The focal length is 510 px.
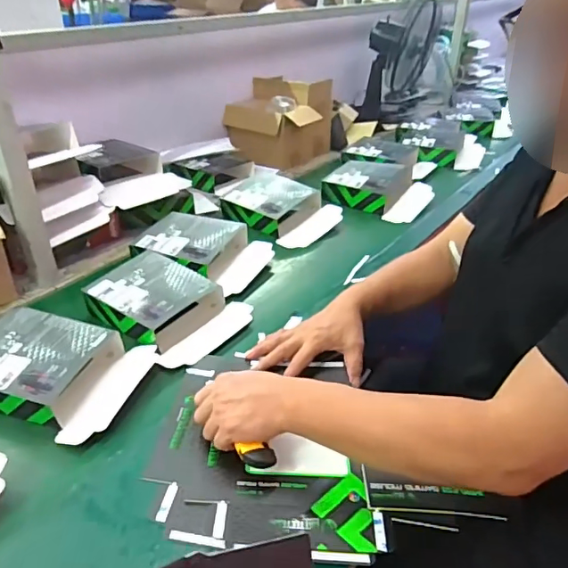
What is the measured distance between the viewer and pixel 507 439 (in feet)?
1.608

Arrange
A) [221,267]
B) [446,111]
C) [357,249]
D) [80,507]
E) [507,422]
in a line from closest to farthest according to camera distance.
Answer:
[507,422] < [80,507] < [221,267] < [357,249] < [446,111]

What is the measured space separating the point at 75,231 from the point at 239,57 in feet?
2.993

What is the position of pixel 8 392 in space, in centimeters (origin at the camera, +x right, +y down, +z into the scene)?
(-36.4, 14.4, 65.4)

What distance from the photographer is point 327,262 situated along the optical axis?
1.085m

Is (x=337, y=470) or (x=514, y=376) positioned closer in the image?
(x=514, y=376)

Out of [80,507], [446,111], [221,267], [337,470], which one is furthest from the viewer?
[446,111]

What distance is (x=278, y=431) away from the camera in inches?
23.00

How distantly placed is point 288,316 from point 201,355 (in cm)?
18.0

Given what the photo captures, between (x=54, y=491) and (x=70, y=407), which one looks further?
(x=70, y=407)

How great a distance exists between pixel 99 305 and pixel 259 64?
3.746 ft

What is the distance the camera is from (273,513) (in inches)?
22.02

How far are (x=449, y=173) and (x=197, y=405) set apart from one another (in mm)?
1221

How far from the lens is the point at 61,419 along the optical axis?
66.7 cm

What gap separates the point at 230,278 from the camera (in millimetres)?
990

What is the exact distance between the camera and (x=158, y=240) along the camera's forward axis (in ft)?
3.367

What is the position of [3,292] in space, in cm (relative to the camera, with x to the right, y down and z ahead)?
(-50.5, 1.4, 89.4)

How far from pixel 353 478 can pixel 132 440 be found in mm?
284

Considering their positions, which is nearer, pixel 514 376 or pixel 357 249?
pixel 514 376

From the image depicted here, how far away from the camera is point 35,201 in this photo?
903mm

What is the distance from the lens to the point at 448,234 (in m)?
0.904

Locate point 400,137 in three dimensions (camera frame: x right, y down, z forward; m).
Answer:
(0.400, -0.501, 1.767)

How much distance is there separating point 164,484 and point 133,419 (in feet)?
0.380
